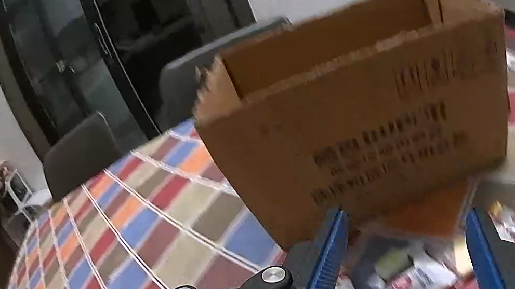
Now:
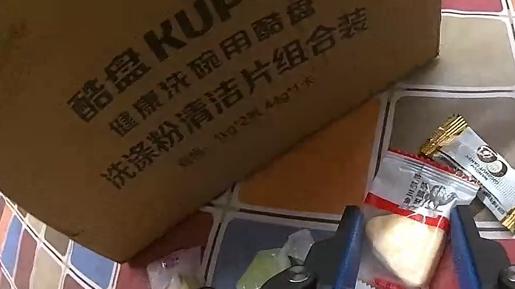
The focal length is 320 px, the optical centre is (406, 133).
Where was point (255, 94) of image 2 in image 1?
[405, 168]
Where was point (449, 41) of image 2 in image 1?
[513, 148]
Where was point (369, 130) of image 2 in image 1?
[460, 196]
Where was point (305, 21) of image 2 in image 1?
[437, 137]
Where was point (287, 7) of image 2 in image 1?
[429, 130]
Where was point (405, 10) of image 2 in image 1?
[486, 132]
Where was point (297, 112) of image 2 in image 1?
[423, 181]
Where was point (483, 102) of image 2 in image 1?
out of view
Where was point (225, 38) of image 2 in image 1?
[398, 140]
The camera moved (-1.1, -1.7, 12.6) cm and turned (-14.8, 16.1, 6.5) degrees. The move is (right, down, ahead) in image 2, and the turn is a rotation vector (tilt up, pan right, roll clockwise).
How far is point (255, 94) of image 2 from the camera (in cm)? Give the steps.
In image 1: (405, 168)
Lens distortion: too large to triangulate
Estimated depth ≈ 11.8 cm
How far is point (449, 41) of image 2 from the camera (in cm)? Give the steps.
In image 1: (513, 148)
Lens distortion: too large to triangulate
Estimated depth ≈ 19.8 cm
